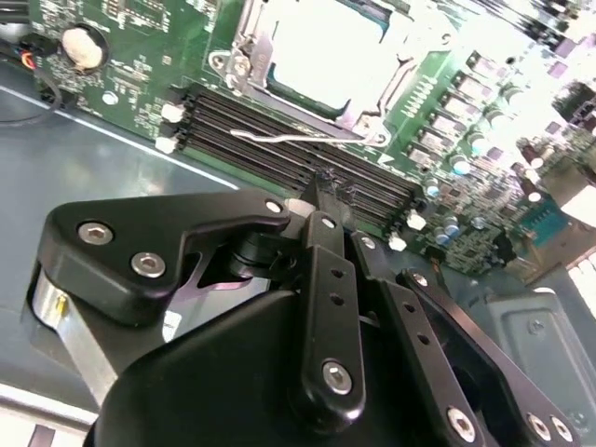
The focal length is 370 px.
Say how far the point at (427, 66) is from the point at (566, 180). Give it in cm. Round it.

9 cm.

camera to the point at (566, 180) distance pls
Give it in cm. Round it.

19 cm.

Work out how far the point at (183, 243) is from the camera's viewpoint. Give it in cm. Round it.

8 cm.

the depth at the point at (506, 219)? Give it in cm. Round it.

22 cm.

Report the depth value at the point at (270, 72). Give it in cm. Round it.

18 cm.

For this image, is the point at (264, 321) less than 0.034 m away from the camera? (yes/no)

No.

